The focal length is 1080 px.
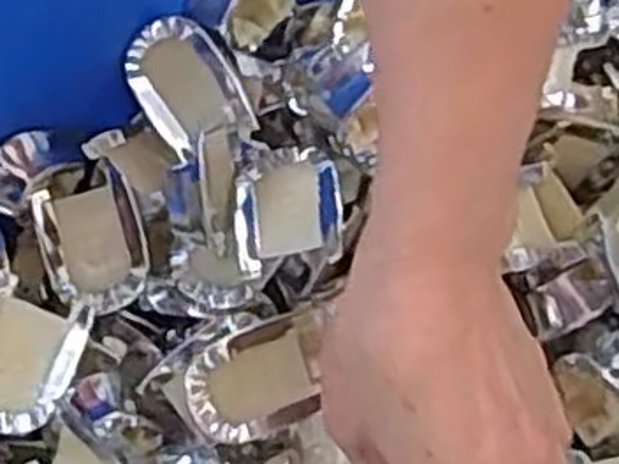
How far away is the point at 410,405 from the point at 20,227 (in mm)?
175

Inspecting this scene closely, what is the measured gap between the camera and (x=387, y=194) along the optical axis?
322 millimetres

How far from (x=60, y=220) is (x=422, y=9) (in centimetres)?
17.5

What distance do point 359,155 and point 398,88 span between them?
0.335ft

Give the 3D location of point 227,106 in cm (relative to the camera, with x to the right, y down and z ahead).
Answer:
(-3.2, -4.9, 41.6)

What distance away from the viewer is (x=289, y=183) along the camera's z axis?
41.0 cm

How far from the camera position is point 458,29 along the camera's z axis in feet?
0.97

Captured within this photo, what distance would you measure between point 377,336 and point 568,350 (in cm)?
11.7

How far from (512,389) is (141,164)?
166 mm

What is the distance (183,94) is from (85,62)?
0.132 feet

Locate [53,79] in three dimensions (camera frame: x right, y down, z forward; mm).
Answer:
(-98, -59, 409)

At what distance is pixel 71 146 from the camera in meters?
0.43

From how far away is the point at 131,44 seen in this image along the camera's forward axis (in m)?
0.42

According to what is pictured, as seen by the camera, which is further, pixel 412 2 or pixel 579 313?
pixel 579 313

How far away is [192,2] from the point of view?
0.43 meters

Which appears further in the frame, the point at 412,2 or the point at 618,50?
the point at 618,50

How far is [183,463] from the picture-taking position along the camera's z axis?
1.180 ft

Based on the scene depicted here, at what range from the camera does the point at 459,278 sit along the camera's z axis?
329 millimetres

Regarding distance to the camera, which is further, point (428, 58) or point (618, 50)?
point (618, 50)

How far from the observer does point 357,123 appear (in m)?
0.41

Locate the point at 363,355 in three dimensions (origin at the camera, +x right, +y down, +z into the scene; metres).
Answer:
(0.016, 0.038, 0.338)
